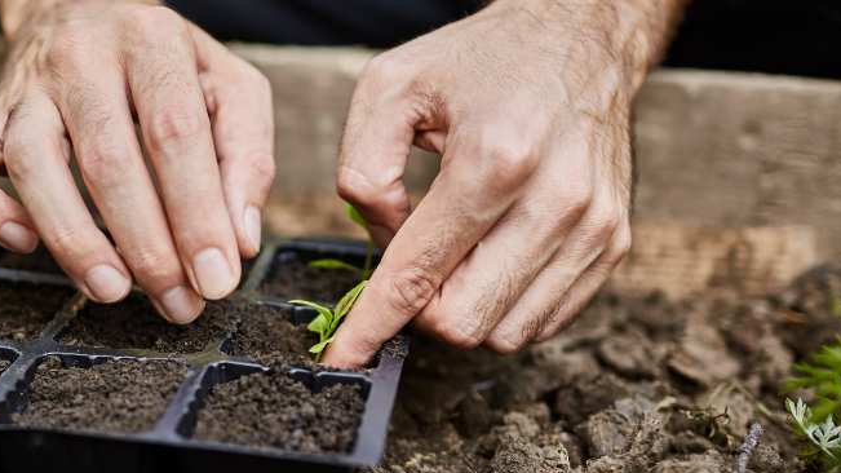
> Is the camera closer to the spot at pixel (738, 243) than to the spot at pixel (544, 135)?
[A] No
[B] Yes
[A] No
> Would the small green seedling @ (345, 303) be more than 21 cm from the camera in this shot?
[A] Yes
[B] No
[A] Yes
> What is the distance between the small green seedling @ (345, 303) and the spot at pixel (738, 243), measured point to point?
[A] 20 cm
[B] 12 cm
[C] 8 cm
[D] 31 cm
[A] 20 cm
> Give me the depth of the spot at pixel (287, 328).
[A] 46 cm
[B] 17 cm
[C] 11 cm
[D] 28 cm
[A] 46 cm
> How far off is the spot at pixel (557, 251) from whoever took this picture?
[A] 26 cm
[B] 45 cm
[B] 45 cm
